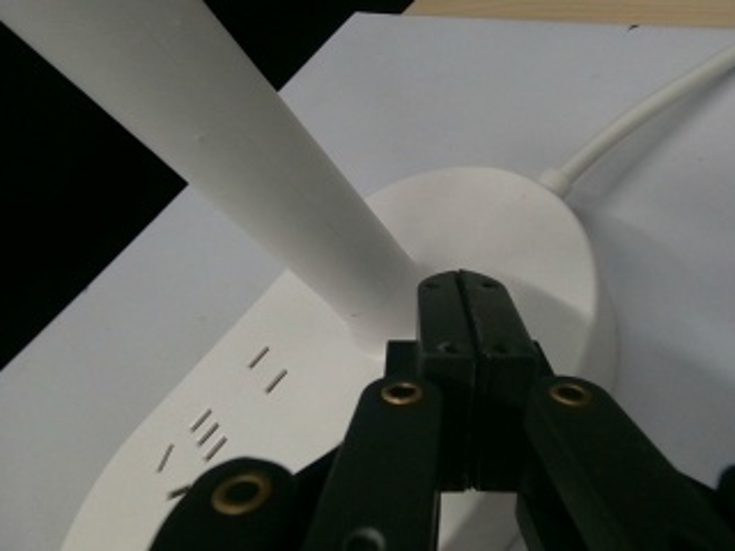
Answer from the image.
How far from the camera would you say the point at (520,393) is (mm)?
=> 72
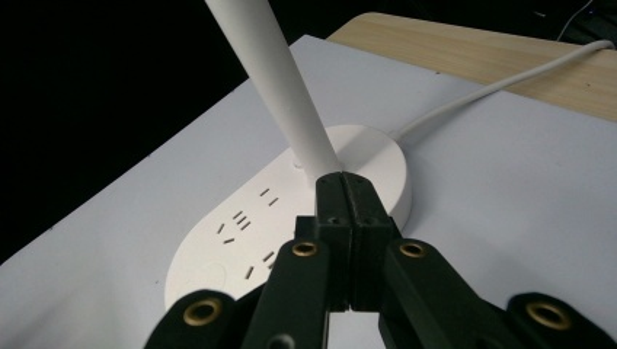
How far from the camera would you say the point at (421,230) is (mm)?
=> 198
